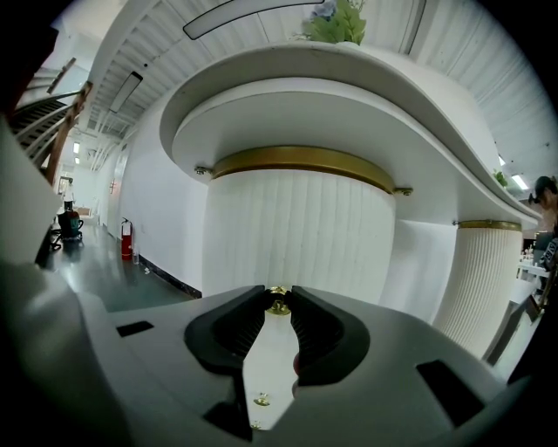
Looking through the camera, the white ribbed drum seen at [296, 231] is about 11.9 centimetres away.
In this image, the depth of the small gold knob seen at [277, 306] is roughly 10.0 centimetres.
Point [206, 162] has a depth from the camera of 16.3 centimetres.
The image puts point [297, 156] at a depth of 12.0 centimetres.
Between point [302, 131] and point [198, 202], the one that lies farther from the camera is point [198, 202].
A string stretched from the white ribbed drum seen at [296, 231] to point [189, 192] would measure 100.7 centimetres.
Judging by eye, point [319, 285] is 11.7 centimetres from the camera.
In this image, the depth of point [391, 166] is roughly 12.1 centimetres.
